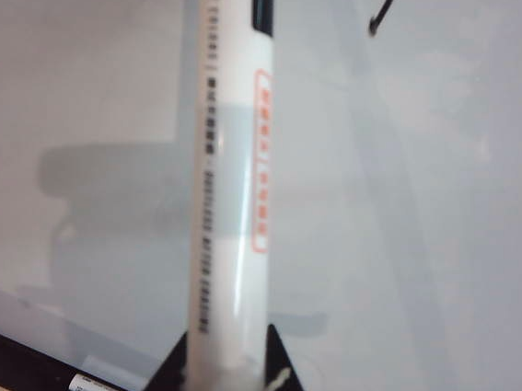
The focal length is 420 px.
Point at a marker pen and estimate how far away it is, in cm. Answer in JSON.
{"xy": [234, 106], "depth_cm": 8.2}
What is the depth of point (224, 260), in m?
0.080
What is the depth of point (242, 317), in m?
0.080
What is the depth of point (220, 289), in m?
0.079
